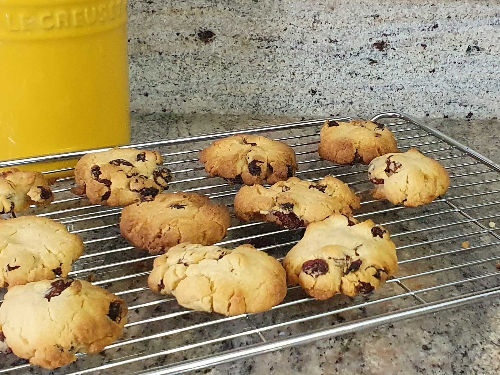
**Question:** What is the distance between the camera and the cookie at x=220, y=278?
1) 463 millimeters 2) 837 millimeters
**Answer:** 1

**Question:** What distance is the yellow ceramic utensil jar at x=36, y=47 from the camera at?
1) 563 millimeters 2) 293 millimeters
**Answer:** 1

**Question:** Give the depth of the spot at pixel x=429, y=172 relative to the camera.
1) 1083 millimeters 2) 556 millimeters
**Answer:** 2

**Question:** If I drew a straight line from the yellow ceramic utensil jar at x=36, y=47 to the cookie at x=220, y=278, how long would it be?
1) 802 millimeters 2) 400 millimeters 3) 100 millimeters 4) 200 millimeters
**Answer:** 4

